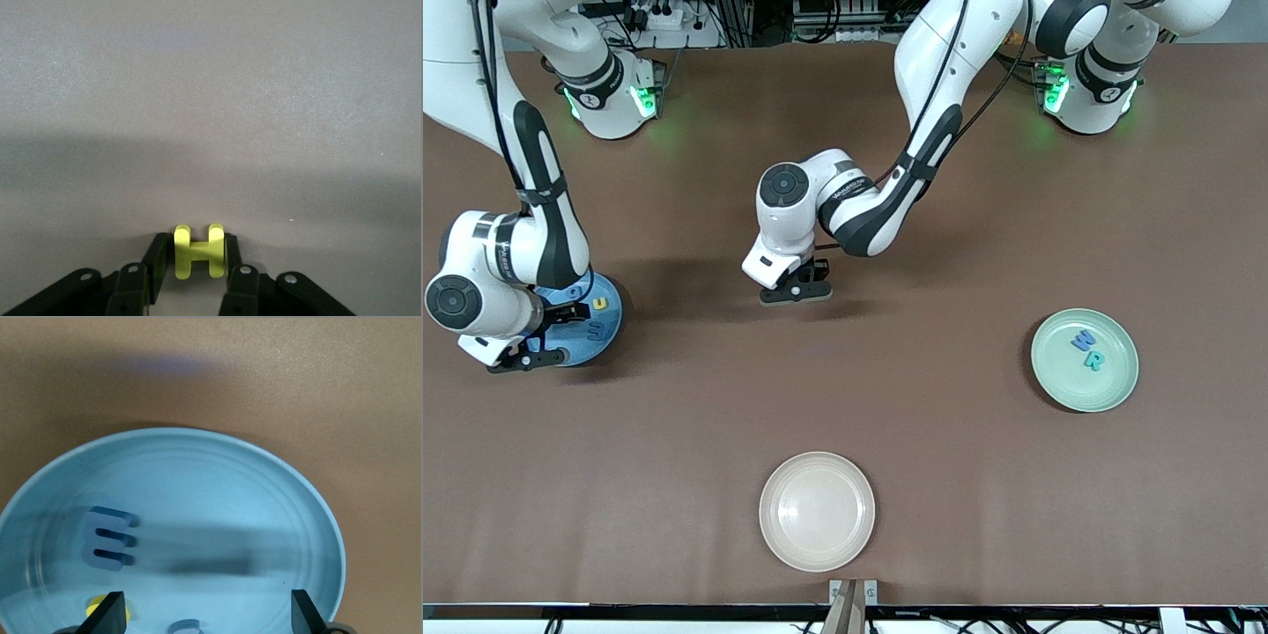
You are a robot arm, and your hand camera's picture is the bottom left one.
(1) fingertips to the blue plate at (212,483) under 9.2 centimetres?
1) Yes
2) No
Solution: 1)
